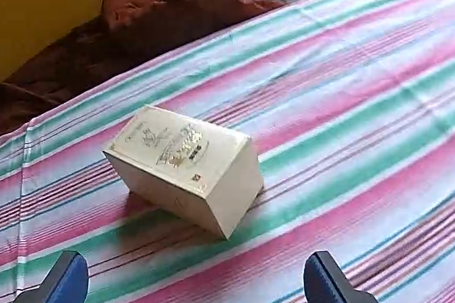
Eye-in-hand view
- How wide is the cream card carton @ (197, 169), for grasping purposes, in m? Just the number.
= 0.067
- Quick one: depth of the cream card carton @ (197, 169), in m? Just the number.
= 0.214
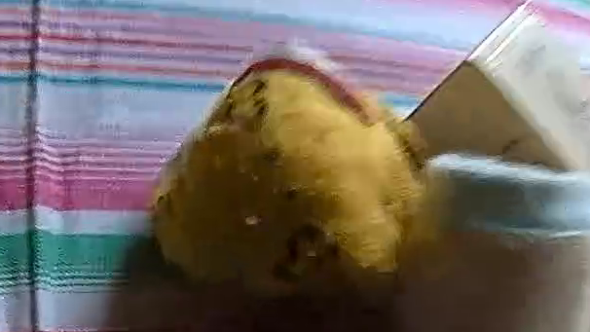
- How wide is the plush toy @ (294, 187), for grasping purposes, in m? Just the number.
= 0.051
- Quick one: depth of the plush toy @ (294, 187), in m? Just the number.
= 0.115
